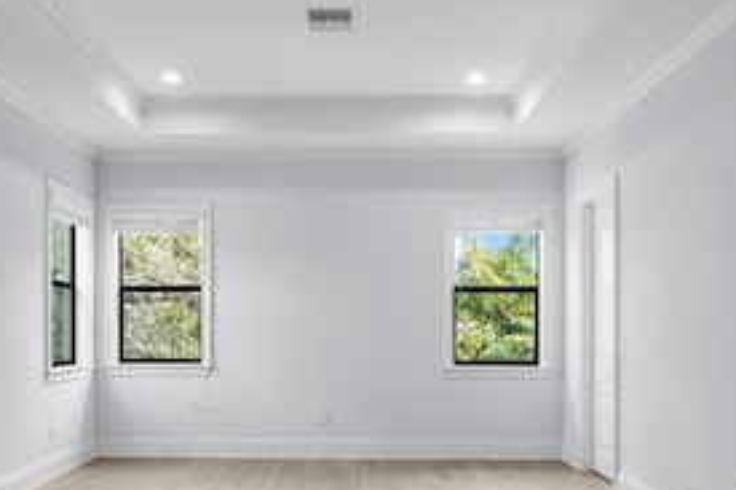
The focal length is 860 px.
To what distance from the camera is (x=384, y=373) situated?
778 cm

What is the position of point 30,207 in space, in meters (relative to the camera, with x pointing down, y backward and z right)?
(-0.26, -6.30, -2.48)

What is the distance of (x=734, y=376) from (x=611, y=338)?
2439 mm

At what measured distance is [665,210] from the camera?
547 cm

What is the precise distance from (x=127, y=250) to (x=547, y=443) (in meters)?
4.23

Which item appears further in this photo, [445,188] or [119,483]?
[445,188]

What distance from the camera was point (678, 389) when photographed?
5.13 metres

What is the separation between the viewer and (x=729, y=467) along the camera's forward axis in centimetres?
440

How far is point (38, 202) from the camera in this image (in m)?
6.46

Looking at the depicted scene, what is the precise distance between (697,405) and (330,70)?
3.38m

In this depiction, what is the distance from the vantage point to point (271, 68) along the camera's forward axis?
20.7ft

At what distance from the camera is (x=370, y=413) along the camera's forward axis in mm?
7741

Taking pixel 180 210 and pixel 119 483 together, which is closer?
pixel 119 483

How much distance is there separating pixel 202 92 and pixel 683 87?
359 centimetres

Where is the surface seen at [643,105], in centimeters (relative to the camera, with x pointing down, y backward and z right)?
(-89, -596, 181)

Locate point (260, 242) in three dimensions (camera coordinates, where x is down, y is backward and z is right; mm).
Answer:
(-5, -7886, -985)

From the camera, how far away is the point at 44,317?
6.42 meters

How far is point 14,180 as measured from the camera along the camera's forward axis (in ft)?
19.7

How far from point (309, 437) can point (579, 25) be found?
425 centimetres

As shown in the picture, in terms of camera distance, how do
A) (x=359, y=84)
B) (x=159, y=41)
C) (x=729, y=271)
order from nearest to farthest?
1. (x=729, y=271)
2. (x=159, y=41)
3. (x=359, y=84)

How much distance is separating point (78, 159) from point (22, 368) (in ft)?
7.08

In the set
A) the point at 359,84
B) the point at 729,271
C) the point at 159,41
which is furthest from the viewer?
the point at 359,84
